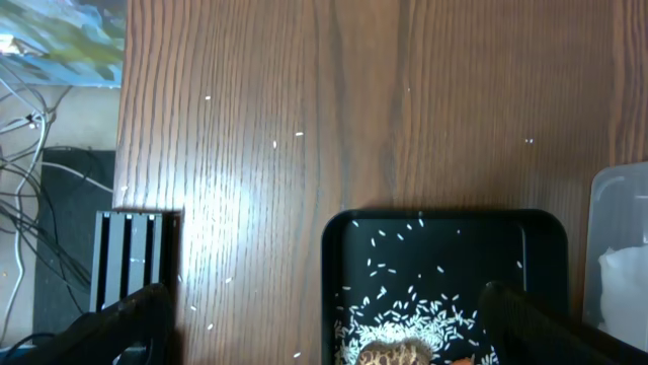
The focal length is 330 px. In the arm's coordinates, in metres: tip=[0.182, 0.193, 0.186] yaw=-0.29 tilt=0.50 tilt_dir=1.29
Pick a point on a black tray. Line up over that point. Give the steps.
Black tray: at (502, 246)
Where the gripper would land: (325, 235)
Error right in the image: about 0.154 m
Error up in the image: about -0.012 m
Image right, in the arm's axes = (cos(yaw), sin(yaw)) = (cos(-0.29), sin(-0.29)) = (0.958, -0.286)
Image up, in the arm's axes = (-sin(yaw), cos(yaw)) = (0.286, 0.958)
Move = error right * image right + error up * image up = 0.154 * (0.958, -0.286) + (-0.012) * (0.286, 0.958) = (0.144, -0.056) m
Target = tip + move = (0.182, 0.193) + (0.144, -0.056) = (0.326, 0.137) m
Distance to move = sqrt(0.144^2 + (-0.056)^2) = 0.155 m
Lined up before the move (within 0.02 m)? 0.155 >= 0.02, so no
